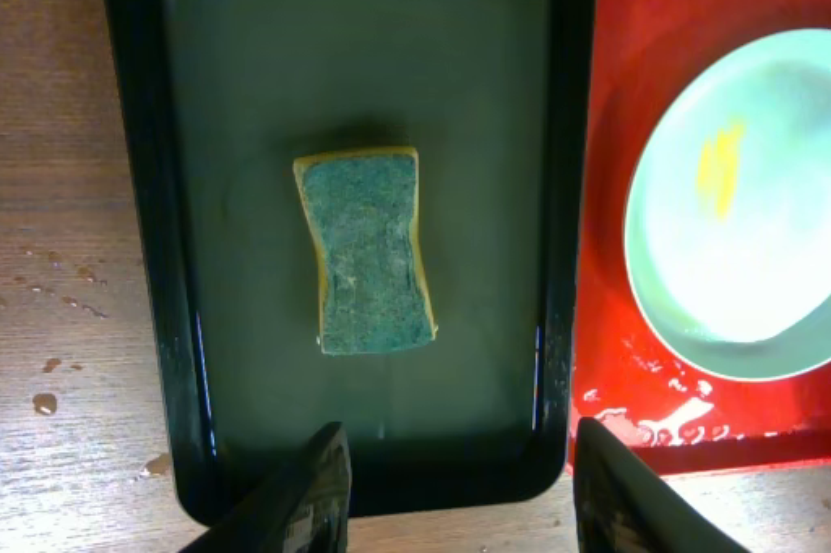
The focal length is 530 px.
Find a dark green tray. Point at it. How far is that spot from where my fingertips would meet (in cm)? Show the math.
Where the fingertips would meet: pixel (460, 448), depth ~ 9.5 cm
Dark green tray: pixel (286, 64), depth ~ 24.0 cm
Ahead = object depth - fingertip depth = 24.0 - 9.5 = 14.5 cm
Right of the fingertips ~ -8.1 cm
Down from the fingertips ~ -12.4 cm
Distance = sqrt(ahead**2 + right**2 + down**2) = sqrt(14.5**2 + (-8.1)**2 + (-12.4)**2) = 20.7 cm
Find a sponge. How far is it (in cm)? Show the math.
Position in the image: (357, 185)
Opposite edges: (354, 151), (376, 353)
Apparent size = sqrt((376 - 354)**2 + (353 - 151)**2) = 203 px
Actual size ~ 9.4 cm
Depth = focal length * actual size / apparent size = 530 * 9.4 / 203 = 24.5 cm
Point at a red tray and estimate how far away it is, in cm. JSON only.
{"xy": [700, 422], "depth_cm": 32.3}
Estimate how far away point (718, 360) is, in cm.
30.4
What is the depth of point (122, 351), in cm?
26.0
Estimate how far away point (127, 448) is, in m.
0.272
